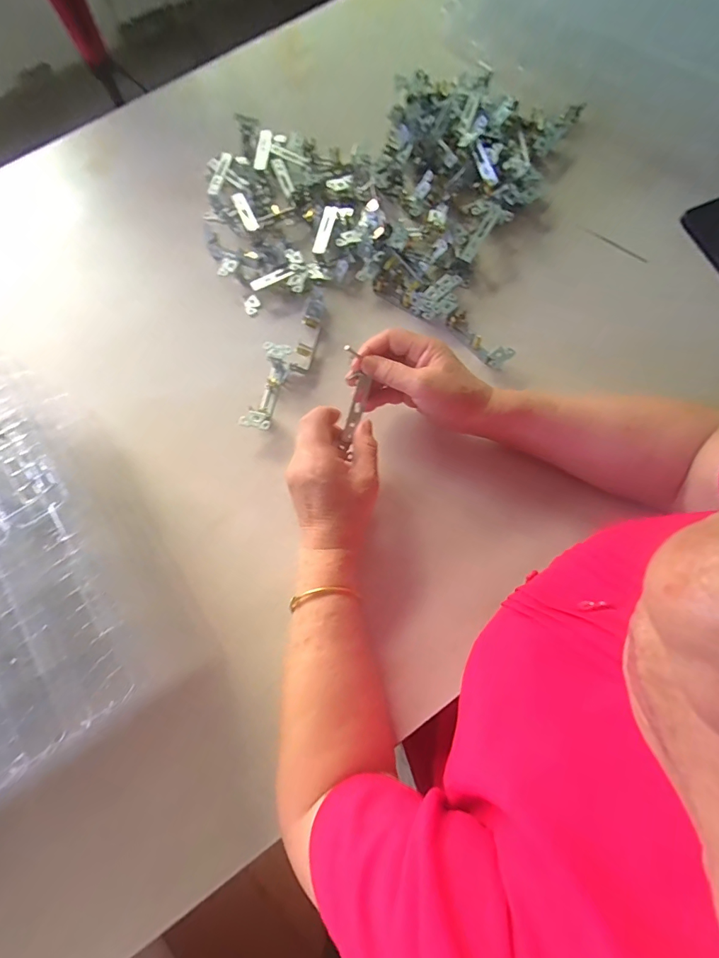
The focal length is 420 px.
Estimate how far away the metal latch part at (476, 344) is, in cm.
48.7
